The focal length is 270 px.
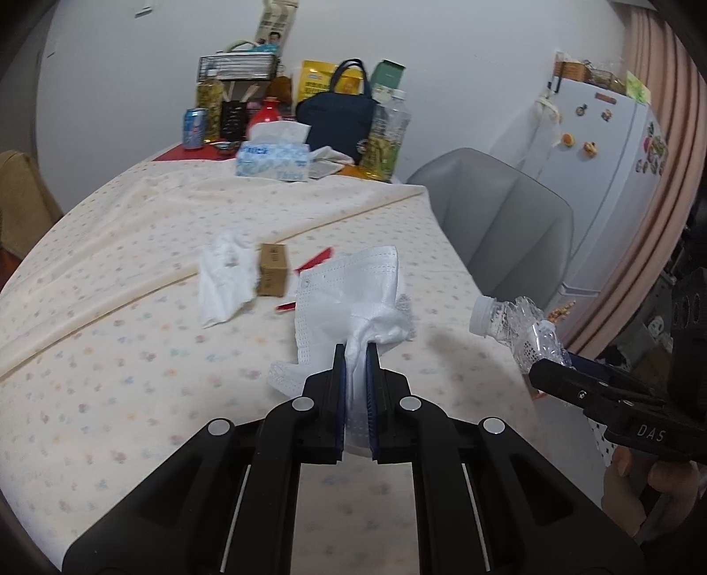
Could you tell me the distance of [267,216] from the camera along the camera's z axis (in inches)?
14.13

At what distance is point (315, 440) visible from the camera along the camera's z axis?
65 mm

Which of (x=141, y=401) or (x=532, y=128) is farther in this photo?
(x=532, y=128)

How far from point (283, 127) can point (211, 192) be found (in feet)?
0.627

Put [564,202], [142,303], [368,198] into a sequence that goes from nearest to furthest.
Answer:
[142,303] < [368,198] < [564,202]

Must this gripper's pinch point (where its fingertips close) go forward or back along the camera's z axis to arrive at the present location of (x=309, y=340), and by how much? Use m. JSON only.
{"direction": "forward", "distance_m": 0.021}

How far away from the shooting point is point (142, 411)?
13.2cm

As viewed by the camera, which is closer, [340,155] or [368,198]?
[368,198]

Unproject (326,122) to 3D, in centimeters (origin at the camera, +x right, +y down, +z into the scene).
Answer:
(-6.9, -40.5, 60.0)

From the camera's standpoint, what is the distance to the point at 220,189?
0.377 m

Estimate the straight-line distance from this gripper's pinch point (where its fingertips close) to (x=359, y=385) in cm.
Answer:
2.1

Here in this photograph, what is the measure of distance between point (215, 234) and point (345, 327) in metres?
0.258

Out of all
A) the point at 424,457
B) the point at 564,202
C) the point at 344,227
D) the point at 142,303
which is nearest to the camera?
the point at 424,457

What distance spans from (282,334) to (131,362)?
135 mm

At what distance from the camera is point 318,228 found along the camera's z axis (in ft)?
1.213

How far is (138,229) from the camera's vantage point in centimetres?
26.6

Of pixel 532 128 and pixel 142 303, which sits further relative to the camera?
pixel 532 128

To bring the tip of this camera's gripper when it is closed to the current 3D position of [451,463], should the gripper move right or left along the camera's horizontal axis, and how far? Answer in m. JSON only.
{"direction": "right", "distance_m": 0.024}

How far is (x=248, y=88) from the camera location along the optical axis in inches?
25.84

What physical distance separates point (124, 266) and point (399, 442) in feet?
1.027

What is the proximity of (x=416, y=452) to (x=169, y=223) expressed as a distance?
1.235ft

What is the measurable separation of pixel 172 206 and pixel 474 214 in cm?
67.9

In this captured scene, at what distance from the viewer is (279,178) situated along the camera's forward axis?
459 mm

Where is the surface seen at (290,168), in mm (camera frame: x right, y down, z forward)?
(-114, -207, 452)

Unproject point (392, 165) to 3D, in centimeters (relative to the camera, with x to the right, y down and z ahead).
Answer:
(9.5, -29.0, 62.0)

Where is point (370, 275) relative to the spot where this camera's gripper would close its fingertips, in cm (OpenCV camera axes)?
(0.9, -3.9, 0.5)

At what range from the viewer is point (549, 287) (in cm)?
48.4
